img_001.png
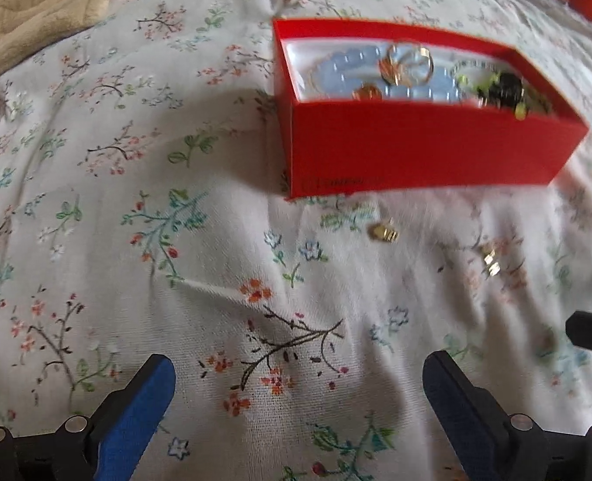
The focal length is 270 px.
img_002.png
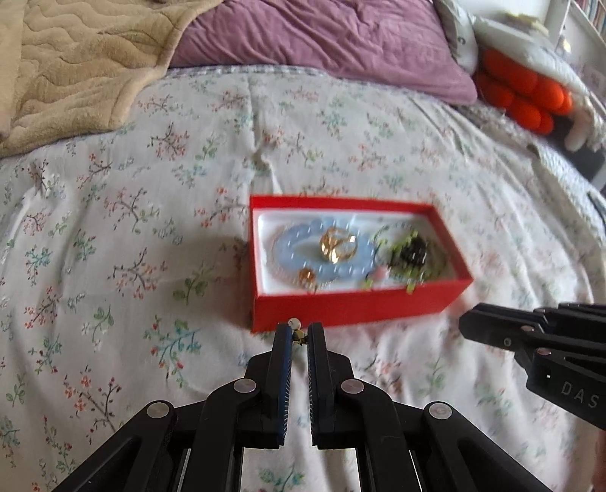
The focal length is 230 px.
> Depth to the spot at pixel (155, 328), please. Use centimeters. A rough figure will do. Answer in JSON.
{"answer_cm": 18}
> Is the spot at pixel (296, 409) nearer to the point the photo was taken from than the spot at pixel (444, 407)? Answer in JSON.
{"answer": false}
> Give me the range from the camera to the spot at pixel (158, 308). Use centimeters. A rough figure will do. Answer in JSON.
{"answer_cm": 19}
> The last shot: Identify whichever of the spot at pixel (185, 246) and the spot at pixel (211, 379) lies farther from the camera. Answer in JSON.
{"answer": "spot at pixel (185, 246)"}
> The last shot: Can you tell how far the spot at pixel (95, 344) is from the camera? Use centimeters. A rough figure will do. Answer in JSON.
{"answer_cm": 17}
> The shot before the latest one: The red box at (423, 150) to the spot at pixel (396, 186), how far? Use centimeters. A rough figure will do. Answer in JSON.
{"answer_cm": 3}
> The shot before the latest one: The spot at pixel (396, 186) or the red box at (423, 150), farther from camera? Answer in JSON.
{"answer": "spot at pixel (396, 186)"}
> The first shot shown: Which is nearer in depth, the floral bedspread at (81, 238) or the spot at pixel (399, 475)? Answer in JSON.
{"answer": "spot at pixel (399, 475)"}
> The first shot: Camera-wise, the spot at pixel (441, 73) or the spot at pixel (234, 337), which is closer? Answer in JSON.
{"answer": "spot at pixel (234, 337)"}
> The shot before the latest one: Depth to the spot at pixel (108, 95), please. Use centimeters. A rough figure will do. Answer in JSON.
{"answer_cm": 20}
